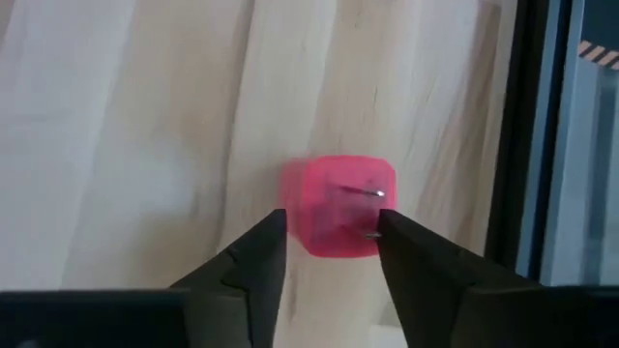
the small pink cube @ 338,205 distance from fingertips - 10 millimeters
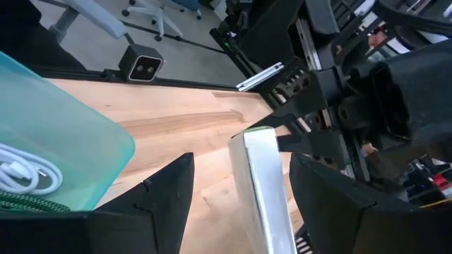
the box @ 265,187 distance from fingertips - 15 millimeters
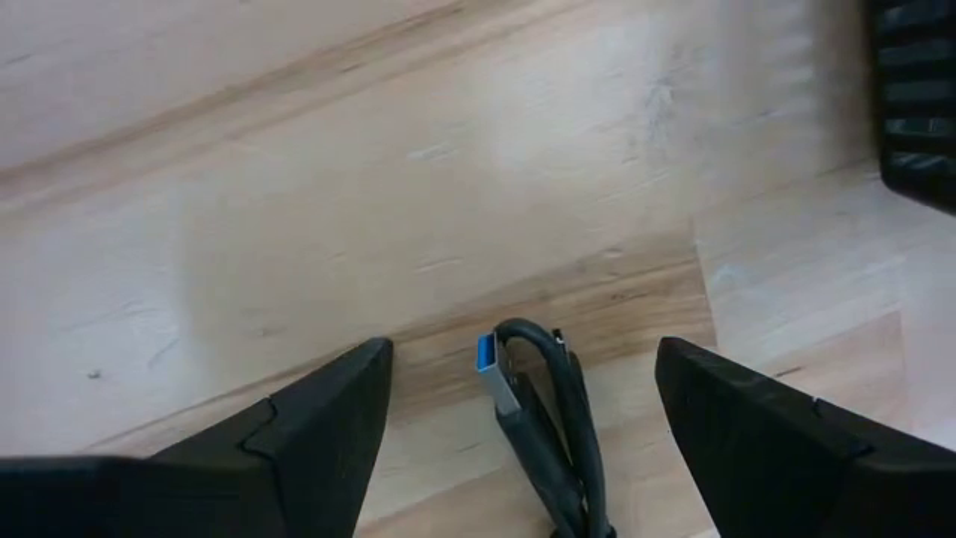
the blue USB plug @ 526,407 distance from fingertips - 14 millimeters
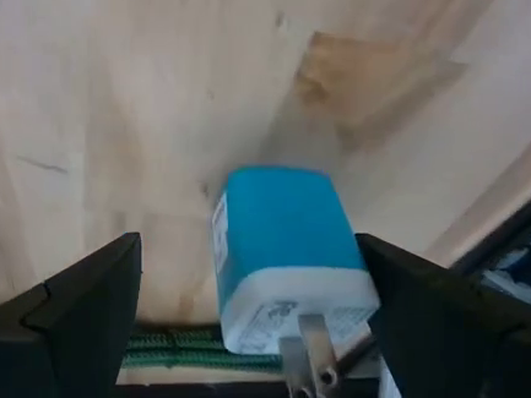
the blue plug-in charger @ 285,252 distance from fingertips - 25 millimeters
